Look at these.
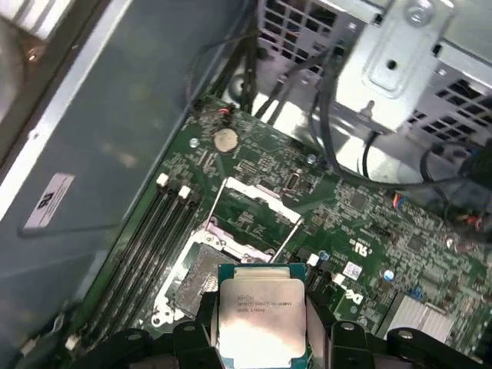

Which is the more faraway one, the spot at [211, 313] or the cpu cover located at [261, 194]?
The cpu cover located at [261, 194]
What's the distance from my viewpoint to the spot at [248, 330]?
6.0 inches
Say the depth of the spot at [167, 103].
8.6 inches
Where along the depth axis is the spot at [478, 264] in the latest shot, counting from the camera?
9.9 inches
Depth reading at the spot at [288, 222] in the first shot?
10.1 inches
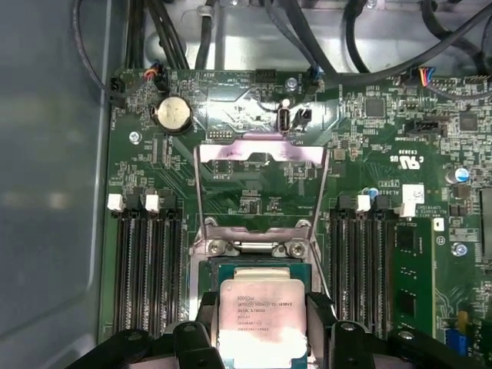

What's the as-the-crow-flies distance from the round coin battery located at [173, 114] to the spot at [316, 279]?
5.0 inches
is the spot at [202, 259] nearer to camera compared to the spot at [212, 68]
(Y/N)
Y
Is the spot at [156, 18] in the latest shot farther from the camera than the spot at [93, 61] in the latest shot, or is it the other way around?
The spot at [156, 18] in the latest shot
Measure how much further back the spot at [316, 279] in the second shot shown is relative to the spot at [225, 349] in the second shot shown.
1.0 inches
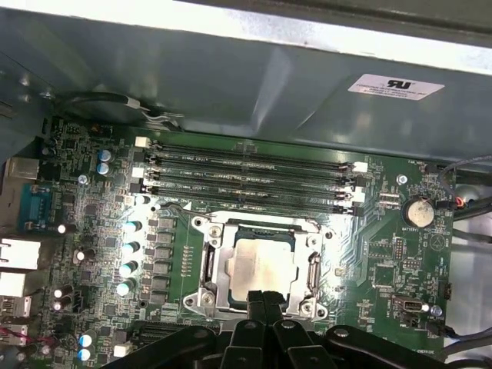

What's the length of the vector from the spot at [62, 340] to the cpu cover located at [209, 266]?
4.4 inches
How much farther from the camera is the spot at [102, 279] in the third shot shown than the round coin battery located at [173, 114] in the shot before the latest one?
1.1 inches
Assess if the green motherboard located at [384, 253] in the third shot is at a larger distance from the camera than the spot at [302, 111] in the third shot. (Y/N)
Y
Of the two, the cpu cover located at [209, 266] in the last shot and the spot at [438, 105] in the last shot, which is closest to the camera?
The spot at [438, 105] in the last shot
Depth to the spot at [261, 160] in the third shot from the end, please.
10.3 inches
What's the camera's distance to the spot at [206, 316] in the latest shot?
8.3 inches
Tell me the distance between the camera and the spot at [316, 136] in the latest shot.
7.9 inches
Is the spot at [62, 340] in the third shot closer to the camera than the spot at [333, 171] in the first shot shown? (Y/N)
Y
